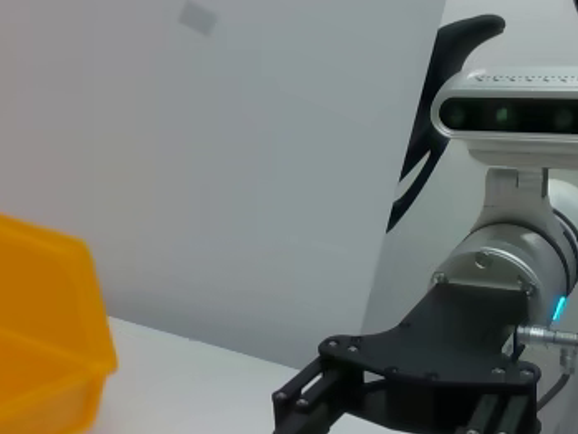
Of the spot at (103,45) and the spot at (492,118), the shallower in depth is the spot at (492,118).
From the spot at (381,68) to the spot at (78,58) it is 25.5 cm.
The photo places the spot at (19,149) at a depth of 86.2 cm.
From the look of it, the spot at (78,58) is 85.0 cm from the camera.
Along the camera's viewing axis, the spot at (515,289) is 51.0 cm out.
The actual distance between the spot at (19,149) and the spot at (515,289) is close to 50.1 cm.
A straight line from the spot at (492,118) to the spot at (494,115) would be 0.2 cm long.
